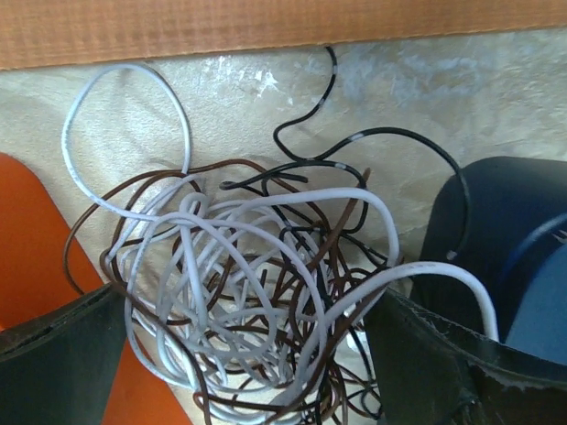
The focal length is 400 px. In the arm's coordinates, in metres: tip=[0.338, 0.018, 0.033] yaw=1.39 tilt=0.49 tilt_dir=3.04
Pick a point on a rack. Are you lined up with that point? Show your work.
Rack: at (238, 32)
Spot straight below the gripper: (245, 288)
Offset right in the image: about 0.000 m
Offset up in the image: about 0.086 m
Image right, in the arm's axes = (cos(yaw), sin(yaw)) = (cos(1.39), sin(1.39)) = (0.180, 0.984)
Image up, in the arm's axes = (-sin(yaw), cos(yaw)) = (-0.984, 0.180)
Move = offset right * image right + offset up * image up = 0.000 * (0.180, 0.984) + 0.086 * (-0.984, 0.180) = (-0.085, 0.015) m
Goal = tip + move = (0.338, 0.018) + (-0.085, 0.015) = (0.253, 0.033) m
Distance to move = sqrt((-0.085)^2 + 0.015^2) = 0.086 m
Lined up (within 0.02 m)? 0.086 >= 0.02, so no
